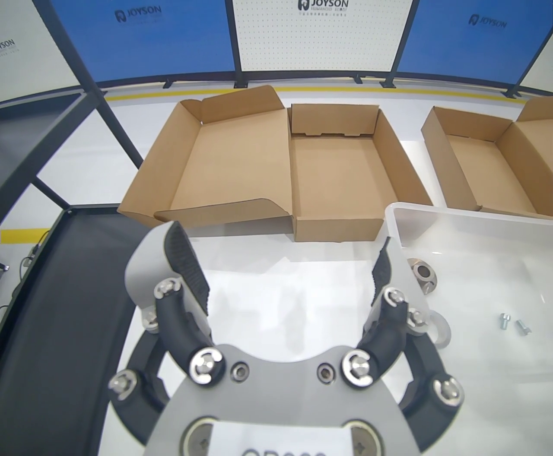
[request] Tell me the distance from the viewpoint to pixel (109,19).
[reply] 1.372 m.
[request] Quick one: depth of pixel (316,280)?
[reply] 0.316 m.
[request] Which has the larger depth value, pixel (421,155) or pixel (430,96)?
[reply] Pixel (430,96).
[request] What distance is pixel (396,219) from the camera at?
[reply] 0.291 m.
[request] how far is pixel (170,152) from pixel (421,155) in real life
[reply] 0.542 m.
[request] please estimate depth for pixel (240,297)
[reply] 0.307 m.
